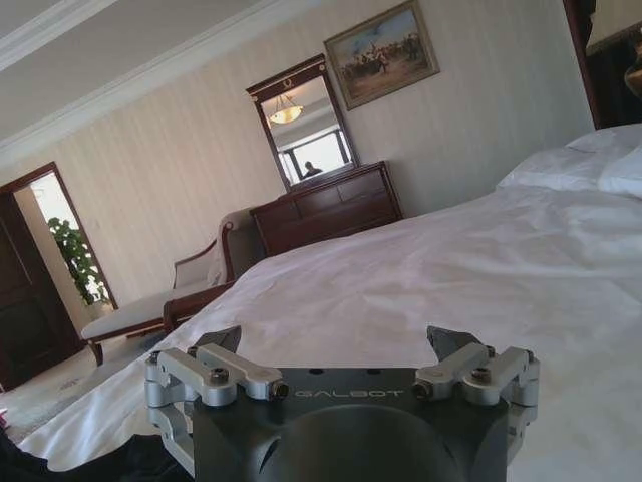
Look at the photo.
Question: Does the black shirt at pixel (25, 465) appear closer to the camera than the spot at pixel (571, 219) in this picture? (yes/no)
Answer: Yes.

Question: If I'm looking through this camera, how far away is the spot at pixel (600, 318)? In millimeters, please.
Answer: Its depth is about 412 mm.

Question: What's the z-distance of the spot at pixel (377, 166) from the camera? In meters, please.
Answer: About 2.92 m.

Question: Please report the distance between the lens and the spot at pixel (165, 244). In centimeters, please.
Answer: It's roughly 401 cm from the lens.

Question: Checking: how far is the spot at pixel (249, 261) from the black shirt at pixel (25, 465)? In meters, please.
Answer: Roughly 2.96 m.

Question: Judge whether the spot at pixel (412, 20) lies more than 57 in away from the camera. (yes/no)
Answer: Yes.

